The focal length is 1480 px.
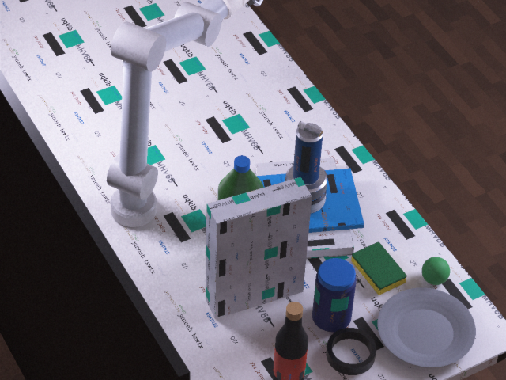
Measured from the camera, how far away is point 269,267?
2852 millimetres

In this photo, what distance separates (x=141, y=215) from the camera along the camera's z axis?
3035 mm

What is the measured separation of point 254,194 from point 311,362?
355 millimetres

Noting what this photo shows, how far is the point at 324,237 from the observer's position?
9.912 ft

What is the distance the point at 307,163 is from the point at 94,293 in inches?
21.82

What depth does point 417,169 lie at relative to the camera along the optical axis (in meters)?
4.096

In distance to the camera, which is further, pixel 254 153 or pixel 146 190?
pixel 254 153

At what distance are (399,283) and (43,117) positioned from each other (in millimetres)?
878

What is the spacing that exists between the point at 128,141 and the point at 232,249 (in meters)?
0.326

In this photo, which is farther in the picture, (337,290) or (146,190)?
(146,190)

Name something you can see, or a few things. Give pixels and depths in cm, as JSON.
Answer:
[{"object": "jar", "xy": [334, 294], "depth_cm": 280.1}, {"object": "bottle", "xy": [291, 346], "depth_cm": 268.4}]

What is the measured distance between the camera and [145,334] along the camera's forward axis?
241.2 centimetres

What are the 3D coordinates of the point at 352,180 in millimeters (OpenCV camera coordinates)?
(208, -21, 3112)

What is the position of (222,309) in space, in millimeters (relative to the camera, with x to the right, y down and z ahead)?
(-59, 232, 2892)

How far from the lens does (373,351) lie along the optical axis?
111.74 inches

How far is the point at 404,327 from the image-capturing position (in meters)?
2.903

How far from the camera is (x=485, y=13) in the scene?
14.892 ft

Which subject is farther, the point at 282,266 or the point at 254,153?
the point at 254,153
